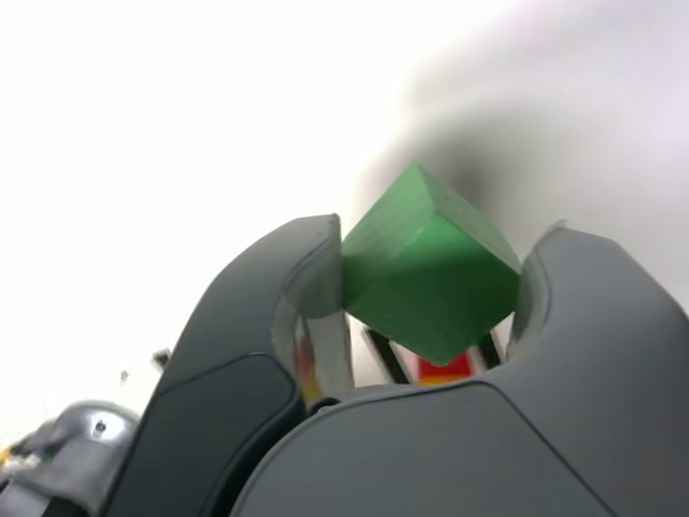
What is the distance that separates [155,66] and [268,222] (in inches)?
4.80

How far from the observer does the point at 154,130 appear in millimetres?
280

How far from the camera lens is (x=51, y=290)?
0.351 meters

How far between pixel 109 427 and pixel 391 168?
1.213 ft

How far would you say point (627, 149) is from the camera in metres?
0.263

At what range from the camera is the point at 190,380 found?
2.85 inches

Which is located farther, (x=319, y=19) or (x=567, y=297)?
(x=319, y=19)

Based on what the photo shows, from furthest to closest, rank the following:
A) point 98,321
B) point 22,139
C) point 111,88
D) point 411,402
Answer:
point 98,321
point 22,139
point 111,88
point 411,402

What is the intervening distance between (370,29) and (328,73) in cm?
3.4

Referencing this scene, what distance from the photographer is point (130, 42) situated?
255mm

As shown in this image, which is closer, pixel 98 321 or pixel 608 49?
pixel 608 49

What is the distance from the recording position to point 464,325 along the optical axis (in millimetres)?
119

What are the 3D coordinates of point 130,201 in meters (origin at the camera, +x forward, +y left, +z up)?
(0.306, 0.154, 0.042)

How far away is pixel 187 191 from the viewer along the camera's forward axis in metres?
0.299

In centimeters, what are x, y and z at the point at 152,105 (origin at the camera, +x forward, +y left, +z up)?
(27.2, 12.3, 10.0)

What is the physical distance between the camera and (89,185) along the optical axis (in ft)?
0.993

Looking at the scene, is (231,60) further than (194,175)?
No

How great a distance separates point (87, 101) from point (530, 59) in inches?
10.99

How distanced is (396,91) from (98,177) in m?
0.217

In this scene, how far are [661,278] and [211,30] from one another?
349 millimetres

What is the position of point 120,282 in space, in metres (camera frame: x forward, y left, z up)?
(0.341, 0.181, -0.019)

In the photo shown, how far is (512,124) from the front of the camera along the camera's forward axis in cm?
26.1

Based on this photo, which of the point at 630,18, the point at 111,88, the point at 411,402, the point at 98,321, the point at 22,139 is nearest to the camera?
the point at 411,402
